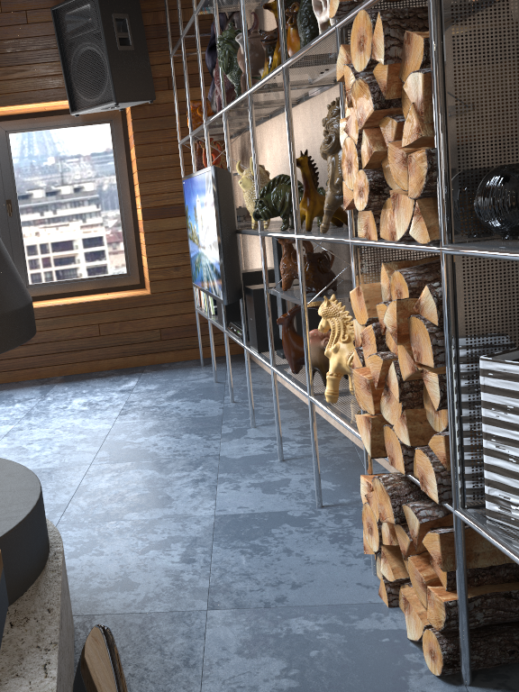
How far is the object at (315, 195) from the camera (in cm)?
287.7
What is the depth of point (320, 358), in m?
2.933
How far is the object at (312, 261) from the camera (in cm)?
320.2
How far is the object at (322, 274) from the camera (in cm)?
298.3
